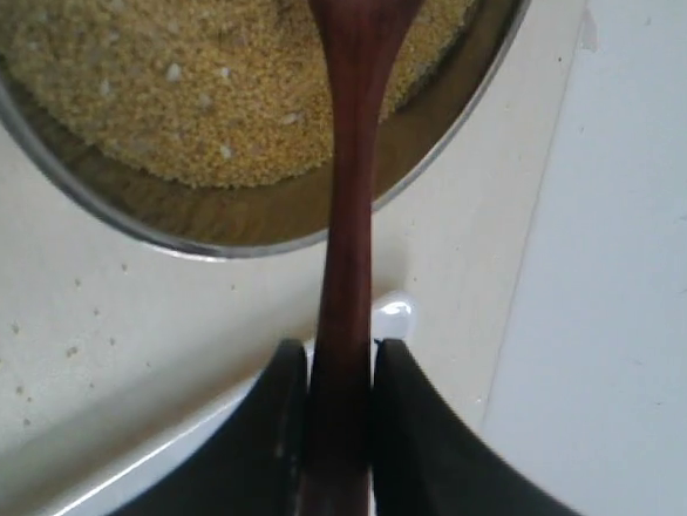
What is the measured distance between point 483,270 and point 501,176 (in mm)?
80

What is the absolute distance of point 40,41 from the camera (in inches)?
3.83

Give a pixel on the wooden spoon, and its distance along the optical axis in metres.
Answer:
(349,182), 0.108 metres

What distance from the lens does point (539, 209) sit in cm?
40.8

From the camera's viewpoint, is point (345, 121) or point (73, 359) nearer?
point (345, 121)

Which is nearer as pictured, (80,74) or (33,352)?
(80,74)

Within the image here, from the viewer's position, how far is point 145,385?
0.225 meters

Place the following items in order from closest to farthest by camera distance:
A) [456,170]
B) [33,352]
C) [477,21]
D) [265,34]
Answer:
1. [265,34]
2. [477,21]
3. [33,352]
4. [456,170]

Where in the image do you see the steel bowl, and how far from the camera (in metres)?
(181, 236), 0.115 metres

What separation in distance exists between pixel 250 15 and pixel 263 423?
0.091 m

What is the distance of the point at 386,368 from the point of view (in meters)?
0.103

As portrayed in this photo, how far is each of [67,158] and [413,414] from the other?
0.237ft

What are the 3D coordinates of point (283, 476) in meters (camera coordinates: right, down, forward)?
(-0.007, 0.027, 0.073)

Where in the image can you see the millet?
(194, 77)

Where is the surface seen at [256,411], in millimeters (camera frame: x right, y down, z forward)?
(-13, 23, 88)

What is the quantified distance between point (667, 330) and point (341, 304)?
34.6 centimetres

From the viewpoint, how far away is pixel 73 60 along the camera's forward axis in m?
0.103

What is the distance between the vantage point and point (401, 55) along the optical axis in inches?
6.18

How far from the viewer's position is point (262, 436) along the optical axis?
0.268ft

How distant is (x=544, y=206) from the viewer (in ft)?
1.325
